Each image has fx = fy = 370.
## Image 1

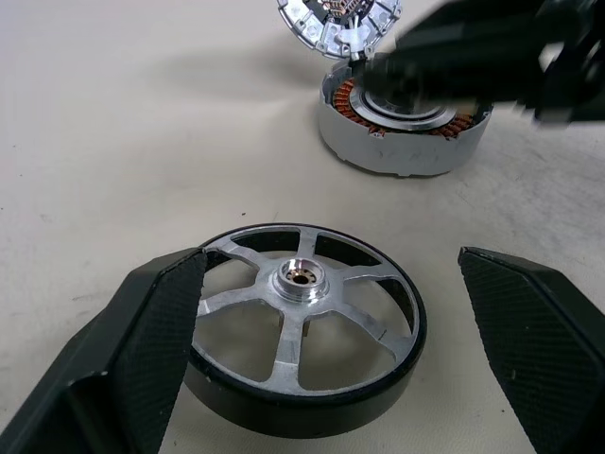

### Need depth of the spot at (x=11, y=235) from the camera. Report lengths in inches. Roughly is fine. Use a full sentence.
Along the camera's viewing axis, the spot at (x=11, y=235) is 6 inches out.

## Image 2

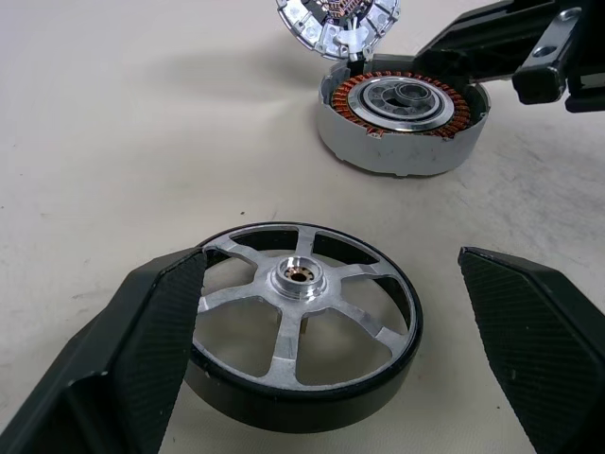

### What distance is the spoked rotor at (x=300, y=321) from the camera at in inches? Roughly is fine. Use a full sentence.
In camera coordinates, the spoked rotor at (x=300, y=321) has a depth of 4 inches.

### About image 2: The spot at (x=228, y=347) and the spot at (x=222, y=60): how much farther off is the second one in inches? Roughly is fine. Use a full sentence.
Along the optical axis, the spot at (x=222, y=60) is offset behind the spot at (x=228, y=347) by 6 inches.

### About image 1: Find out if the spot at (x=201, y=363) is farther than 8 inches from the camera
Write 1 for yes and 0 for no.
0

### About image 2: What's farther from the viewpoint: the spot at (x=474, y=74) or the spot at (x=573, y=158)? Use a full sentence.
Out of the spot at (x=474, y=74) and the spot at (x=573, y=158), the one further from the camera is the spot at (x=573, y=158).

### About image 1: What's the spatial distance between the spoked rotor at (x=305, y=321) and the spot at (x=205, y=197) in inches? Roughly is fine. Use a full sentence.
The spoked rotor at (x=305, y=321) and the spot at (x=205, y=197) sit about 4 inches from each other.

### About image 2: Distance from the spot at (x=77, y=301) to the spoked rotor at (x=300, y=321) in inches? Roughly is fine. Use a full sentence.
From the spoked rotor at (x=300, y=321) to the spot at (x=77, y=301) it is 4 inches.

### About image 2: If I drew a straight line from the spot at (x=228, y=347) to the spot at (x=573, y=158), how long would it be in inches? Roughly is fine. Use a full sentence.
The spot at (x=228, y=347) and the spot at (x=573, y=158) are 8 inches apart.

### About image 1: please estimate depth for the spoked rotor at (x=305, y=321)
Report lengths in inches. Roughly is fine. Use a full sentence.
The photo places the spoked rotor at (x=305, y=321) at a depth of 4 inches.

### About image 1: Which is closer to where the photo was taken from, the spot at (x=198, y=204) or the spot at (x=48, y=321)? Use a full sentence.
Between the spot at (x=198, y=204) and the spot at (x=48, y=321), the one that comes first in depth is the spot at (x=48, y=321).

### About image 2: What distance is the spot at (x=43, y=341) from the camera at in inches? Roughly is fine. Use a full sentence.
The spot at (x=43, y=341) appears at a camera distance of 5 inches.

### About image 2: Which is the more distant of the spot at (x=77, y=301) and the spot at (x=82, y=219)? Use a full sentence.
Ranking the spot at (x=77, y=301) and the spot at (x=82, y=219) by depth, the farther comes out as the spot at (x=82, y=219).

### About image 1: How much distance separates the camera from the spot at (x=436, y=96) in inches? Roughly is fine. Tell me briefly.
The spot at (x=436, y=96) sits 6 inches from the camera.

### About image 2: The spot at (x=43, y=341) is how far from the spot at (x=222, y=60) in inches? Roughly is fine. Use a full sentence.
The spot at (x=222, y=60) and the spot at (x=43, y=341) are 9 inches apart.

